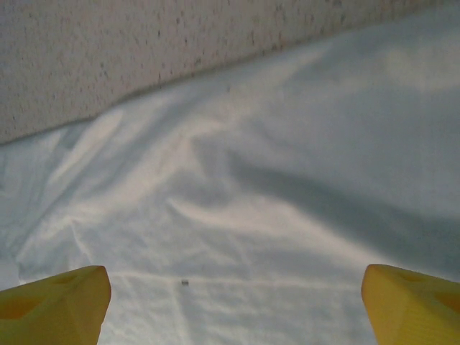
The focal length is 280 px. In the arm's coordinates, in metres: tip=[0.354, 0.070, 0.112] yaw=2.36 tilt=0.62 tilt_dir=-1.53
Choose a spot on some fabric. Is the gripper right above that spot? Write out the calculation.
Fabric: at (235, 195)
Going straight down, the gripper lands at: (305, 221)
Gap right in the picture ≈ -0.049 m
Gap up in the picture ≈ 0.014 m
Picture right, in the arm's axes = (cos(yaw), sin(yaw)) = (cos(2.36), sin(2.36)) = (-0.710, 0.704)
Picture up, in the arm's axes = (-sin(yaw), cos(yaw)) = (-0.704, -0.710)
Move = gap right · picture right + gap up · picture up = -0.049 · (-0.710, 0.704) + 0.014 · (-0.704, -0.710) = (0.025, -0.044) m
Goal = tip + move = (0.354, 0.070) + (0.025, -0.044) = (0.379, 0.026) m
Length of the move = √(0.025² + (-0.044)²) = 0.051 m
Lined up (within 0.02 m)? 0.051 ≥ 0.02, so no
